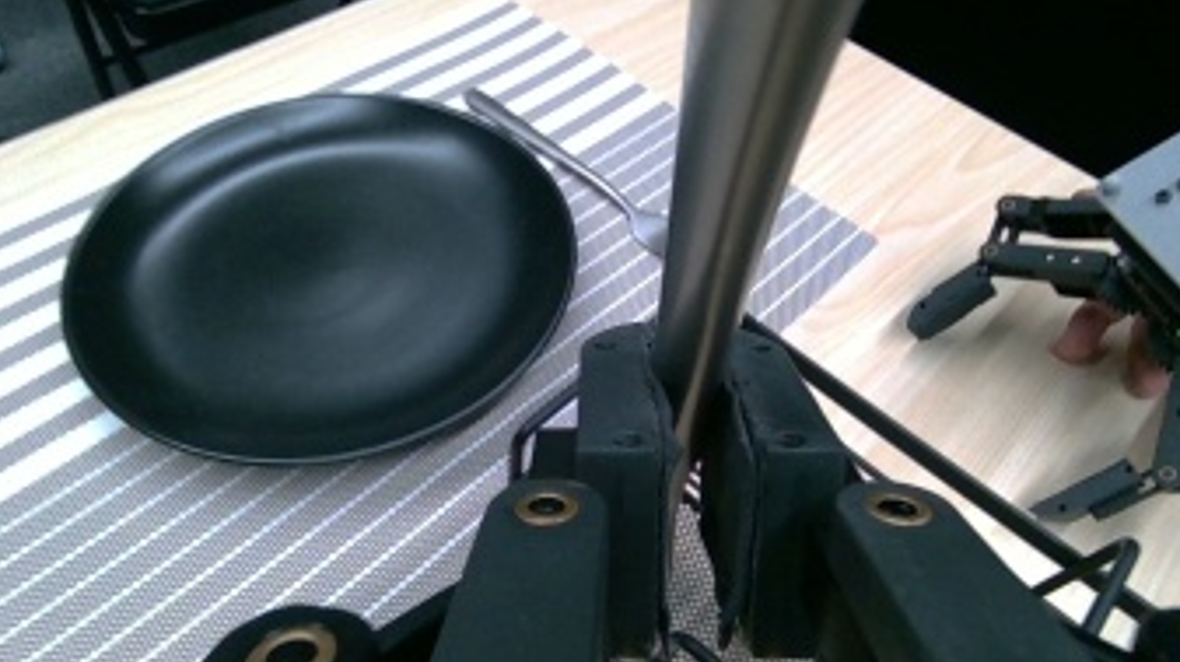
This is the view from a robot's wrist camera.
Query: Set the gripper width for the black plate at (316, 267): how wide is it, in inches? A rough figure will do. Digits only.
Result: 8
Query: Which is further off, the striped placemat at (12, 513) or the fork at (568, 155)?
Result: fork
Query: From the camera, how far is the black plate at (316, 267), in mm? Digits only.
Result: 342
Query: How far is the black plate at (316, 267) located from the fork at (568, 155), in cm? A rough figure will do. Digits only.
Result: 14
